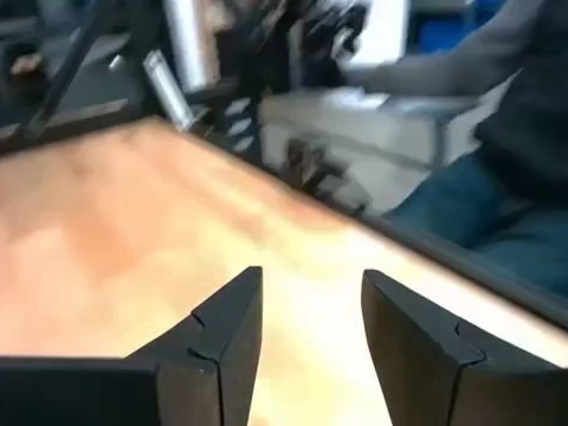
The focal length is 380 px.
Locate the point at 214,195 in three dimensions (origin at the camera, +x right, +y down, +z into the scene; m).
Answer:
(-0.075, -0.018, 0.410)

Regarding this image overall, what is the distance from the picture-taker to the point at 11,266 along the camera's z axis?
328 millimetres

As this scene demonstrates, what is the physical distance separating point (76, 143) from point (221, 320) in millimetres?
571

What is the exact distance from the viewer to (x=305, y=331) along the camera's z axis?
0.853ft

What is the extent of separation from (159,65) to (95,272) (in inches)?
17.25

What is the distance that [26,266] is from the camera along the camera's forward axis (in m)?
0.327

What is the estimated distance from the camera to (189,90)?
0.735m

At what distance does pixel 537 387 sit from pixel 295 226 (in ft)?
1.030

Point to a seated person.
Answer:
[554,155]

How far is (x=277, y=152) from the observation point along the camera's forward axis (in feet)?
1.582

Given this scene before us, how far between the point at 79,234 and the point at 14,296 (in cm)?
8.1

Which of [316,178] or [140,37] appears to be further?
[140,37]

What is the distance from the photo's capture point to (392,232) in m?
0.344

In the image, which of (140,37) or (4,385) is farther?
(140,37)

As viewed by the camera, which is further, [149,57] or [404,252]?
[149,57]

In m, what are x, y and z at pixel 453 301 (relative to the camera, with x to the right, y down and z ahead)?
(0.122, 0.063, 0.278)

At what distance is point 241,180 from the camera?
1.426 feet

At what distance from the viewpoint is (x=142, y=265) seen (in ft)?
1.056
